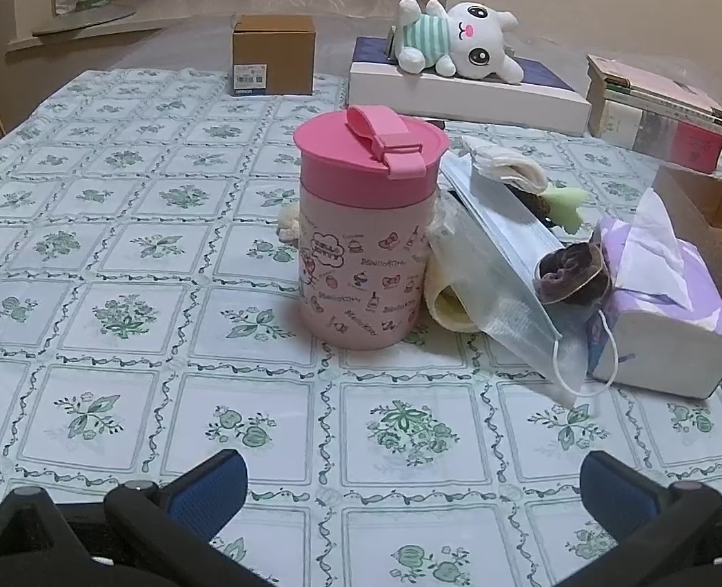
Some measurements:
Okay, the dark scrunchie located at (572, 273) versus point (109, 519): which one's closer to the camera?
point (109, 519)
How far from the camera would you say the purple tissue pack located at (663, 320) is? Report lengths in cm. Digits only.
28
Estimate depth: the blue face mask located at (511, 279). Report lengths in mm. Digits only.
321
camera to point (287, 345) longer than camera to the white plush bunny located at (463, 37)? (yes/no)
no
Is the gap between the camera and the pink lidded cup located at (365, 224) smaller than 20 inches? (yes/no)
yes
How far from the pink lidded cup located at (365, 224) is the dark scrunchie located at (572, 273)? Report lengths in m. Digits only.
0.13
